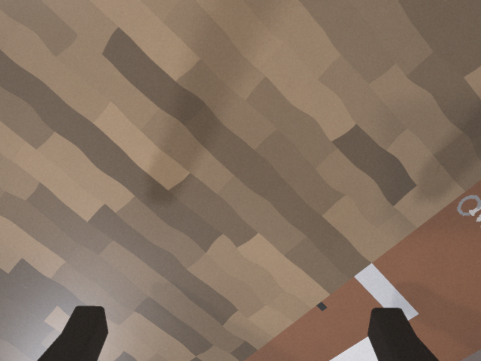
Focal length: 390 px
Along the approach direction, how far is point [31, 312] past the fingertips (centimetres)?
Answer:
Approx. 2.5 centimetres.
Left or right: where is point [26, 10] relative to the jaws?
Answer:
Point [26, 10]? left.
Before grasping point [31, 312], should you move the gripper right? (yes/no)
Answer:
No.
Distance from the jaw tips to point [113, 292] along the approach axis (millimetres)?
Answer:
25 millimetres.
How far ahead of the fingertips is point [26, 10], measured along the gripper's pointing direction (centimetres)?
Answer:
I'd say 2.6 centimetres.
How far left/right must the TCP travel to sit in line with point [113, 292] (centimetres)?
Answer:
4.3 centimetres left, roughly.
